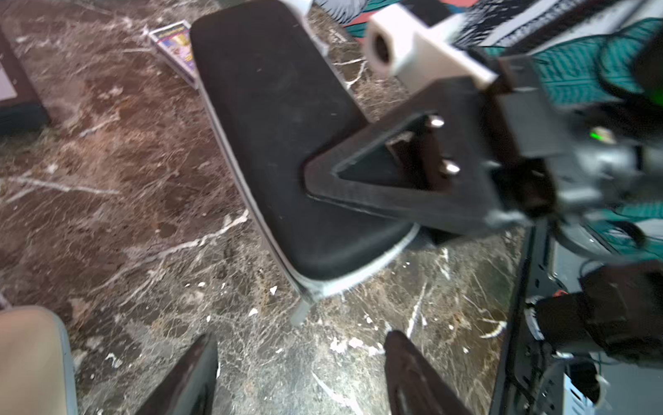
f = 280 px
Point 343,315 vs point 349,67: is the first one farther from the camera? (Y/N)
=> N.
Which of point 211,343 and point 124,289 is at the front, depth-wise?
=> point 211,343
How far into the scene is point 472,40, counting from the camera in metres?
=> 0.550
Which of point 45,267 or point 445,341 is the shorter distance from the camera?
=> point 45,267
